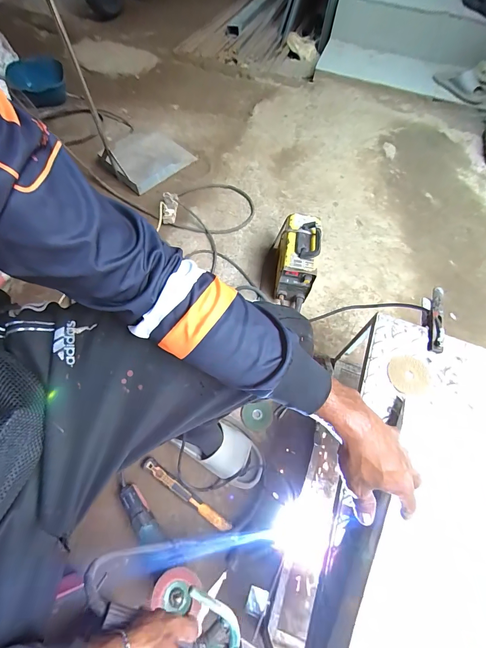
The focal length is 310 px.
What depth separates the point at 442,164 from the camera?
142.1 centimetres

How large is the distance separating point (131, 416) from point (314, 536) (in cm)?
63.0

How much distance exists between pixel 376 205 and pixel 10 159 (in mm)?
1347

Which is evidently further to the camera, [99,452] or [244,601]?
[244,601]

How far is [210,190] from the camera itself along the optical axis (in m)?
1.256

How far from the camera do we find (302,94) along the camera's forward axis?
1.519 meters

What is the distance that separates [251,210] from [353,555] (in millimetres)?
1106

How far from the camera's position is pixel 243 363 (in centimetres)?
30.8

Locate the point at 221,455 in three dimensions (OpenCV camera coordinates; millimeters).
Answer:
(-52, 316, 739)

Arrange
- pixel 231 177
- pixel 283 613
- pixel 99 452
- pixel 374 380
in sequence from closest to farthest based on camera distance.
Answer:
pixel 99 452, pixel 374 380, pixel 283 613, pixel 231 177

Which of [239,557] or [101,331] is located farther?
[239,557]

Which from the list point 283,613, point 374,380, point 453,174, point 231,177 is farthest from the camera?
point 453,174

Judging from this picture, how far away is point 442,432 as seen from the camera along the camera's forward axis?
1.914 feet

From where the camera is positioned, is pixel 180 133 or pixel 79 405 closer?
pixel 79 405

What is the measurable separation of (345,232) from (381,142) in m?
0.657

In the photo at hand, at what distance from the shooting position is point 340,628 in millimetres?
418

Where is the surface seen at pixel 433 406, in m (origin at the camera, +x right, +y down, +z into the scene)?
(0.369, 0.159, 0.596)

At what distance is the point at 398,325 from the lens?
675 mm

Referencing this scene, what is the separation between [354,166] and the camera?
1.375 metres

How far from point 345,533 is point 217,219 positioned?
1047 mm

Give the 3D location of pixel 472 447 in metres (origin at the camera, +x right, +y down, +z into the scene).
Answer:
(0.431, 0.233, 0.579)

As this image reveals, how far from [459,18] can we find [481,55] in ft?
0.753

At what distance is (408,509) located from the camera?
0.346 meters
